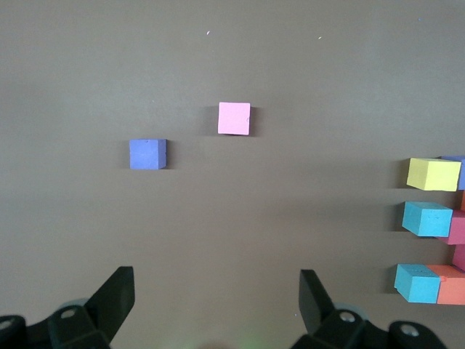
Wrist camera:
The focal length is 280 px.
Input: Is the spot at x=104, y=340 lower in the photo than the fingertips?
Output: Yes.
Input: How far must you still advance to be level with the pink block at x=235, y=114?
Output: Still 390 millimeters.
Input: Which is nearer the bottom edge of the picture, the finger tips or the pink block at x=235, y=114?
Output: The finger tips are nearer the bottom of the picture than the pink block at x=235, y=114.
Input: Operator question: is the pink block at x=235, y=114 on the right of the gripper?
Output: yes
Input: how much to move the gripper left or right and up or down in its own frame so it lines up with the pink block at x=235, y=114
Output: You'd move 10 millimeters to the right and 149 millimeters up.
